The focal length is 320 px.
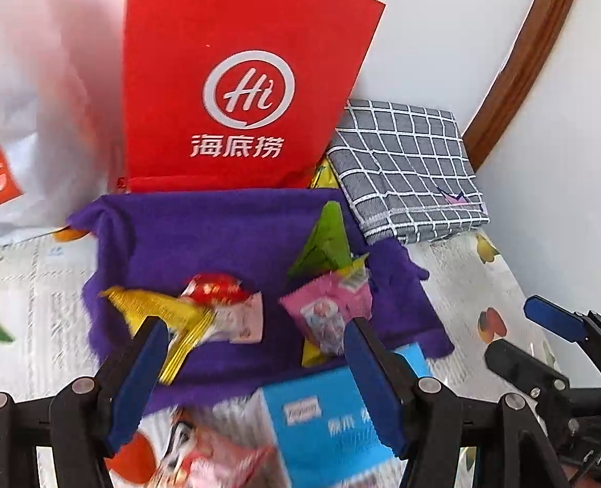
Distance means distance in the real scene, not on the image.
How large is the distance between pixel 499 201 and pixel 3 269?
89.2 cm

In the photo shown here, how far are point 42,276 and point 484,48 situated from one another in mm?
776

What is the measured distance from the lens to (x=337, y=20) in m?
0.232

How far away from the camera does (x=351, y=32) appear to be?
0.811 ft

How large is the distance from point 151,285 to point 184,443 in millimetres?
157

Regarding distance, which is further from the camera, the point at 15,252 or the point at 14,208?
the point at 15,252

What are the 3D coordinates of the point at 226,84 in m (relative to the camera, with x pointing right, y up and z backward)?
(-0.061, 0.140, -0.248)

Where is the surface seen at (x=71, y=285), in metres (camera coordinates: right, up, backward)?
(-0.217, -0.042, -0.246)

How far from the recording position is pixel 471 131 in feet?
2.077

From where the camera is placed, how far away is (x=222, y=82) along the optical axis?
0.803ft

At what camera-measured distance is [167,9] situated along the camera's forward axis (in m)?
0.171

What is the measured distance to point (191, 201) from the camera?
32.5 cm

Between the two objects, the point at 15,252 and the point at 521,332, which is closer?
the point at 15,252

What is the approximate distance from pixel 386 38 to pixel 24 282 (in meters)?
0.556

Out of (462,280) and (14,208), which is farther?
(462,280)

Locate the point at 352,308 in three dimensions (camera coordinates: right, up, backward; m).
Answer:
(0.044, -0.054, -0.260)

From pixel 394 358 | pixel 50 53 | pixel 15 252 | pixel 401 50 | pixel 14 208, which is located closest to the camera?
pixel 394 358

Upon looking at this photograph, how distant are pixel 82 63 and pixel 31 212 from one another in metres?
0.178

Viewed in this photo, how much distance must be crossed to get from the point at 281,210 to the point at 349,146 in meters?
0.137

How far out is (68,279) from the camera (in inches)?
9.76

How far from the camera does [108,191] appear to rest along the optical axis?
0.995ft

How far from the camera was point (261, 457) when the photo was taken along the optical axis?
17.5cm

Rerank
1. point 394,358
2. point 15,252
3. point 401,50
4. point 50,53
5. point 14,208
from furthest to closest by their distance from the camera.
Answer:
1. point 401,50
2. point 15,252
3. point 14,208
4. point 50,53
5. point 394,358
